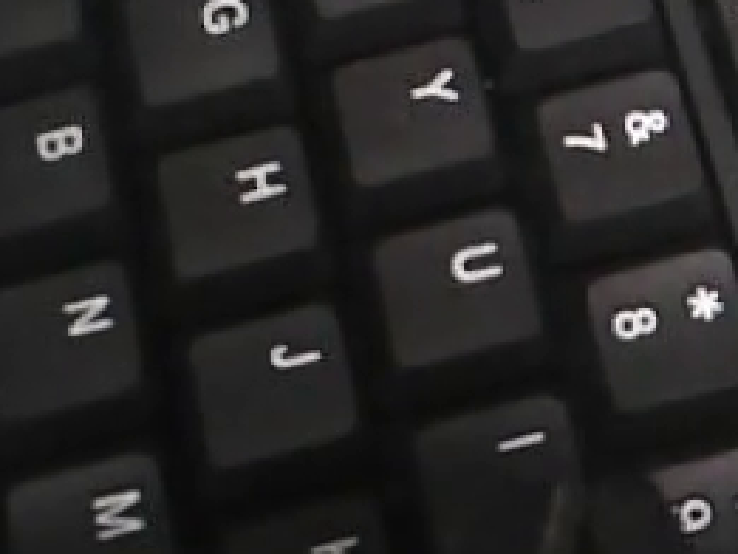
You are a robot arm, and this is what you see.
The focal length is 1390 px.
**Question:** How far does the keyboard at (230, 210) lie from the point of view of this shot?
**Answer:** 14.0 cm.

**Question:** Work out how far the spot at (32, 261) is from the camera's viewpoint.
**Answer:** 14.4 cm.

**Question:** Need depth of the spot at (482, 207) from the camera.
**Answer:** 13.7 cm.

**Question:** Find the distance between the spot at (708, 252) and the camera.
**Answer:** 12.9 cm.

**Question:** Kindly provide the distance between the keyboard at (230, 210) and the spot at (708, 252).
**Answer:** 4.7 cm.

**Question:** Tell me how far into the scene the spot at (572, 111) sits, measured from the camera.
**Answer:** 13.5 cm.

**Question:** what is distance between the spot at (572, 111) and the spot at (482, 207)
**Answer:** 1.3 cm.

